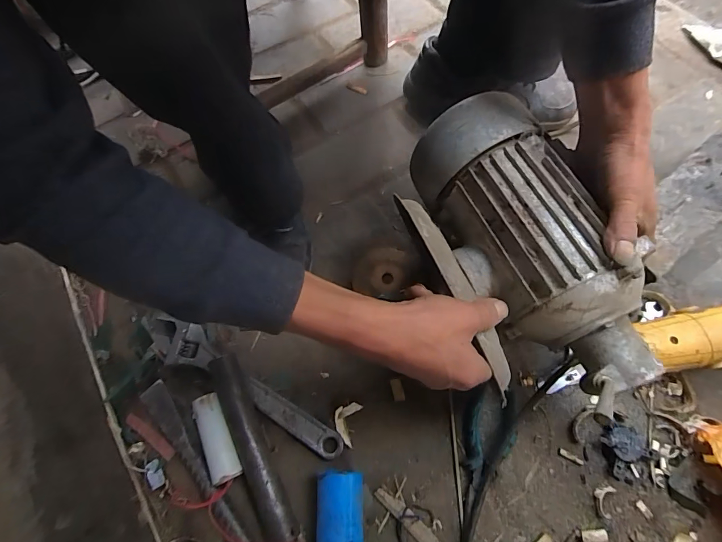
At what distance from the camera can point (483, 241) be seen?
39.5 centimetres

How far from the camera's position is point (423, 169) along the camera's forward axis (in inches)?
17.35

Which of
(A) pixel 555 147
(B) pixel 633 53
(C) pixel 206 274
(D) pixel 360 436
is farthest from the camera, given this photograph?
(D) pixel 360 436

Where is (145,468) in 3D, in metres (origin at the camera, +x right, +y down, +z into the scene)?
(-0.258, 0.236, 0.457)

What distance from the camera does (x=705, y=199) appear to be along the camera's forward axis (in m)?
0.489

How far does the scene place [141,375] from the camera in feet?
1.646

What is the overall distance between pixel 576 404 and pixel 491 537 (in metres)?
0.178

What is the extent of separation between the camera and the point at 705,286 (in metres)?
0.509

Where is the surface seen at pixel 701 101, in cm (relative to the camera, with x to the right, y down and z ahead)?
(58.7, -29.2, 65.1)

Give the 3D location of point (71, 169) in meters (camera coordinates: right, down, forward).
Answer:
(-0.161, -0.057, 0.211)

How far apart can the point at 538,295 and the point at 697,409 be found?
0.931ft

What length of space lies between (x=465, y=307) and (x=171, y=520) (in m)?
0.422

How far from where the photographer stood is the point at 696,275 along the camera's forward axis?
516 mm

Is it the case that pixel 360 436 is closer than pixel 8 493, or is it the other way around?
pixel 8 493

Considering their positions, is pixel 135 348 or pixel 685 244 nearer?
pixel 685 244

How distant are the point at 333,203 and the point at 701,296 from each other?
518 mm

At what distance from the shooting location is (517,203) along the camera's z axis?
36.8cm

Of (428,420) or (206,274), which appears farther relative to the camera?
(428,420)

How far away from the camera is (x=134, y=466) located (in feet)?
1.493

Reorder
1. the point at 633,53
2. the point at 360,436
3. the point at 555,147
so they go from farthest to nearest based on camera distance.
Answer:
the point at 360,436, the point at 555,147, the point at 633,53

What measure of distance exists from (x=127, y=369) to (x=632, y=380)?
57.5 centimetres

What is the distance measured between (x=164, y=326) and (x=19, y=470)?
20.8cm

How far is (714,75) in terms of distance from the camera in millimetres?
676
